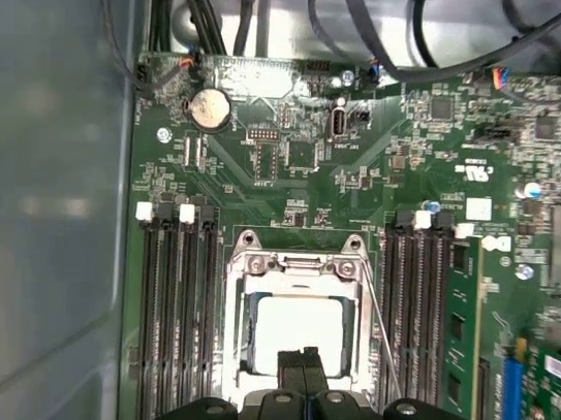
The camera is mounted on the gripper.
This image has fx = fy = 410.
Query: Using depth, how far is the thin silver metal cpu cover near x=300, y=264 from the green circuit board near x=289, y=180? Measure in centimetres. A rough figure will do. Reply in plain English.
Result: The direct distance between the thin silver metal cpu cover near x=300, y=264 and the green circuit board near x=289, y=180 works out to 4 centimetres.
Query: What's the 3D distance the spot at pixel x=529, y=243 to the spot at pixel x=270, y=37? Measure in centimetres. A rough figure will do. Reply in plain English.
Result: The spot at pixel x=270, y=37 lies at a distance from the spot at pixel x=529, y=243 of about 18 centimetres.
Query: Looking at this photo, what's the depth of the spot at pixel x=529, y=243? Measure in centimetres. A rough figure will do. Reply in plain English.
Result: The z-distance from the camera to the spot at pixel x=529, y=243 is 22 centimetres.
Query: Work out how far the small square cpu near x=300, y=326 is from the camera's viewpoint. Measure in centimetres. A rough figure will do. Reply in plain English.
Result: In this image, the depth of the small square cpu near x=300, y=326 is roughly 21 centimetres.
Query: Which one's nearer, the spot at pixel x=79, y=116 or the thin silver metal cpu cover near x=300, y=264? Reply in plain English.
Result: Of the spot at pixel x=79, y=116 and the thin silver metal cpu cover near x=300, y=264, the camera is closer to the spot at pixel x=79, y=116.
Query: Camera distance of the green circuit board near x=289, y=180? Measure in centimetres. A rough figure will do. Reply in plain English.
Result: The camera sees the green circuit board near x=289, y=180 at a depth of 22 centimetres.
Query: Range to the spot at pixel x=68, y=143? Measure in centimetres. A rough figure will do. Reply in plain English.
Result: The picture puts the spot at pixel x=68, y=143 at a depth of 15 centimetres.
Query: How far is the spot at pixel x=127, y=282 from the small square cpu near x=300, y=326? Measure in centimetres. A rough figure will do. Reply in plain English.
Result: Going straight from the spot at pixel x=127, y=282 to the small square cpu near x=300, y=326 covers 9 centimetres.
